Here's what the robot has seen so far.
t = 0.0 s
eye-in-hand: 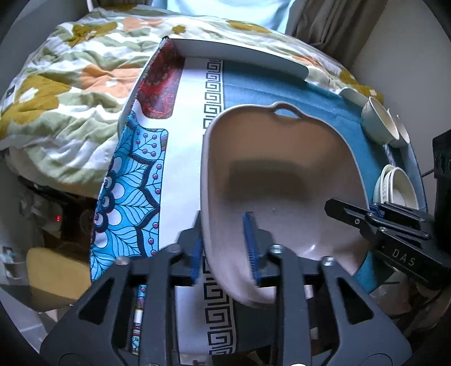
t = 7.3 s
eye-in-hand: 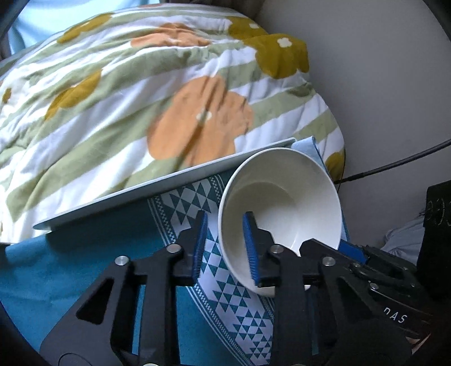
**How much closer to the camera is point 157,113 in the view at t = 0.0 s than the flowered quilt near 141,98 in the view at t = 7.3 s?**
0.152 m

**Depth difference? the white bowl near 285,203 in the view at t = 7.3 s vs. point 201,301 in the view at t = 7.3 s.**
about 0.040 m

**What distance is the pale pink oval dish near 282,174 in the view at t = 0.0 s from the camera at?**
about 0.177 m

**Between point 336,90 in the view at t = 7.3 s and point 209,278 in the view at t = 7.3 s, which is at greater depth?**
point 336,90 in the view at t = 7.3 s

